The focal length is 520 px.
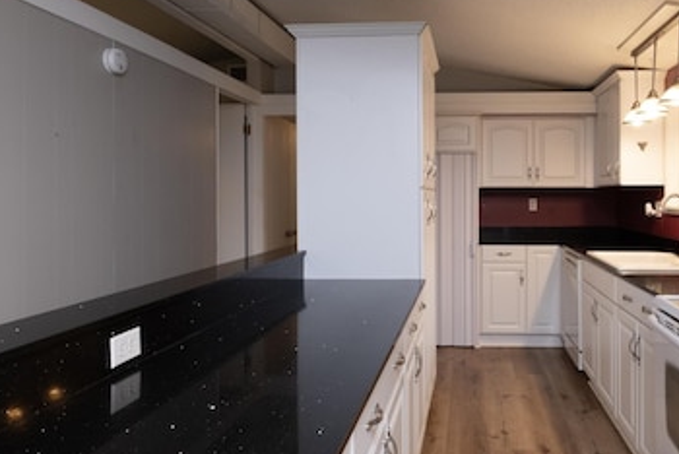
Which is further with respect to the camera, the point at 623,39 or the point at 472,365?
the point at 472,365

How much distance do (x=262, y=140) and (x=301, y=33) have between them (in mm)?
1521

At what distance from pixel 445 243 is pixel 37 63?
120 inches

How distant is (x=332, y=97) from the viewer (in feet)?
8.09

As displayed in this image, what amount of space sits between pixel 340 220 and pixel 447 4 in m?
1.39

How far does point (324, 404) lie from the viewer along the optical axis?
3.61 ft

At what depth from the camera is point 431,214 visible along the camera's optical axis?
281 centimetres

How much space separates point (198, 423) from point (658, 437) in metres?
1.73

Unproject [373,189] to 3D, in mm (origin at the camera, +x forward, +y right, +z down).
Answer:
(2446, 180, -184)

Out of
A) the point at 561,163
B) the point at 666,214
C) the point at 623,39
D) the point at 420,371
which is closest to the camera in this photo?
the point at 420,371

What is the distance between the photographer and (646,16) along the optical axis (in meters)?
2.42

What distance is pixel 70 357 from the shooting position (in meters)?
1.22

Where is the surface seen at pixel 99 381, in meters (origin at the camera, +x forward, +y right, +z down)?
(1.31, -0.51, 0.34)

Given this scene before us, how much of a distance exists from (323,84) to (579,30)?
1.57 meters

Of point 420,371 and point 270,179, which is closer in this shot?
point 420,371

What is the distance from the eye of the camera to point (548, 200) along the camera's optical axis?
4.54m

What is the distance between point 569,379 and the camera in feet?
11.3

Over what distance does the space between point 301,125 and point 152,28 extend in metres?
2.01

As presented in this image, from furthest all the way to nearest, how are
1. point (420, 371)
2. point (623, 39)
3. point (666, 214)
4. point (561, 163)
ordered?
point (561, 163), point (666, 214), point (623, 39), point (420, 371)

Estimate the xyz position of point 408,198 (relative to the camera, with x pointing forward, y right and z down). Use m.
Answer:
(2.41, 0.34, -0.14)

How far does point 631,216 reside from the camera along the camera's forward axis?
13.3 ft

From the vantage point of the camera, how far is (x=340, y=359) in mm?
1384

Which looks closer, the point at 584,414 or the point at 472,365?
the point at 584,414
